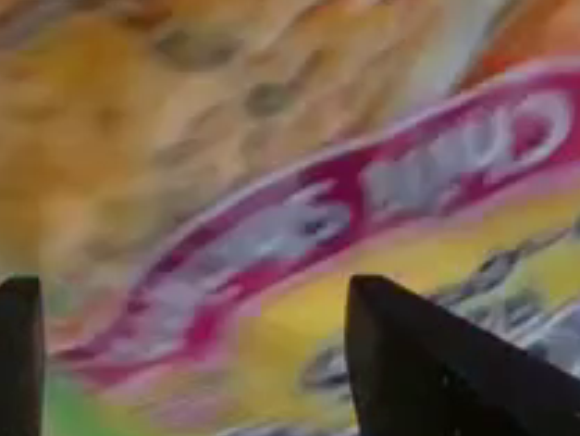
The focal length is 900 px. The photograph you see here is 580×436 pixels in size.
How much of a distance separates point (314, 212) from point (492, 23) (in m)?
0.033

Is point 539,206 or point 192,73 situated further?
point 539,206

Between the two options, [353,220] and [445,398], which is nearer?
[445,398]

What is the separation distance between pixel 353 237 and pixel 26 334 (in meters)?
0.055

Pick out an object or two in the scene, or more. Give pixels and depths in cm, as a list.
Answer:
- yellow-green lime chili packet (353, 68): 11.3 cm

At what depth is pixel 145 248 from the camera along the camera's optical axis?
12.6 cm

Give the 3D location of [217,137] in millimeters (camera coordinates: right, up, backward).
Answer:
(-10, 10, -116)

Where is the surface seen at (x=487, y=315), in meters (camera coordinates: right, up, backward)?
(0.029, -0.014, -0.144)

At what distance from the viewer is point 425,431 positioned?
0.294ft

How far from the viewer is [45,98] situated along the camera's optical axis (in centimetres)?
10.9

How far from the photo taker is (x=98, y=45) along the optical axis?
0.347ft

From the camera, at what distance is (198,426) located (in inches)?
6.13

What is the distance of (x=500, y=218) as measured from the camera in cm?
13.3

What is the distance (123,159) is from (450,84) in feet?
0.140

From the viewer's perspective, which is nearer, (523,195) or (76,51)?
(76,51)

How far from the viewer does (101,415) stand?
0.152m

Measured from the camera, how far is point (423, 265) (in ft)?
0.446
